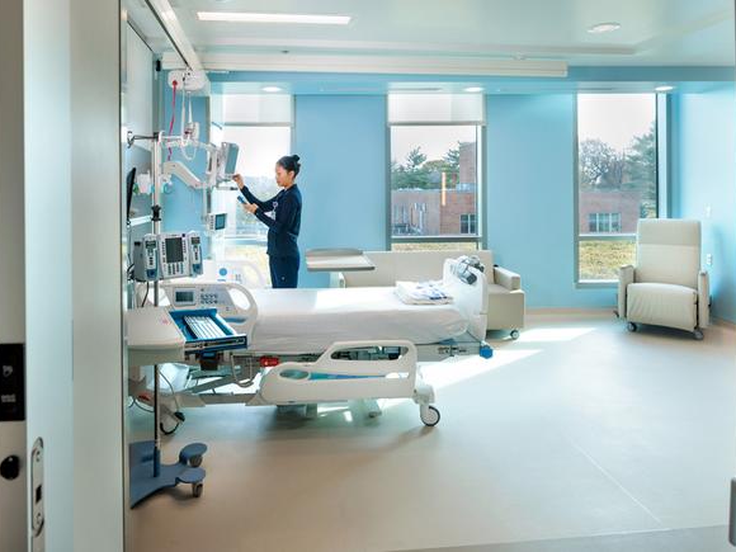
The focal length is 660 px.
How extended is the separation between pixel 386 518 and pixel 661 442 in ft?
5.96

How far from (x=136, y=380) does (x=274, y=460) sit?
3.03 ft

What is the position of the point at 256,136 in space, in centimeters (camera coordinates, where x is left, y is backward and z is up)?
(119, -702, 149)

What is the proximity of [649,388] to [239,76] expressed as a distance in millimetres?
4124

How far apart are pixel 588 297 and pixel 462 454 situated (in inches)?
182

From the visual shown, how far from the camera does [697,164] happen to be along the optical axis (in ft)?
24.1

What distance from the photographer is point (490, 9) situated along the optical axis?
4.64 m

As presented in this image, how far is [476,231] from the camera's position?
759 centimetres

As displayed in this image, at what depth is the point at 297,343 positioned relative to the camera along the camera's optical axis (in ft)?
12.2

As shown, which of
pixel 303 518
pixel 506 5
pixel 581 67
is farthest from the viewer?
pixel 581 67

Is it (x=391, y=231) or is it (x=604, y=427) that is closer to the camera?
(x=604, y=427)

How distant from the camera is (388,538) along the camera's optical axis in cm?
264

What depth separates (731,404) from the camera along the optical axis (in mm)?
4499

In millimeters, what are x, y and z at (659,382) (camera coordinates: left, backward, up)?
(-2117, -5026, -779)

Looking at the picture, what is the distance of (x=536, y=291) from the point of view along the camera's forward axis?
7.54 metres

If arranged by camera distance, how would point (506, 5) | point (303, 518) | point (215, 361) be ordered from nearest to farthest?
point (303, 518) → point (215, 361) → point (506, 5)

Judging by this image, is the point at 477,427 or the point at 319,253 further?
the point at 319,253

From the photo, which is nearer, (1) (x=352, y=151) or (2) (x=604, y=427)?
(2) (x=604, y=427)

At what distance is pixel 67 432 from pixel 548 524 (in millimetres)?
2176

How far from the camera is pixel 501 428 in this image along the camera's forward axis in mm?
3990

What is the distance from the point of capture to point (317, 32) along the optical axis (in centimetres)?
520

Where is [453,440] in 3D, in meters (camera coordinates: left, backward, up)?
(-0.47, -3.76, -0.92)

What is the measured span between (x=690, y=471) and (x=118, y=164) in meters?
3.06
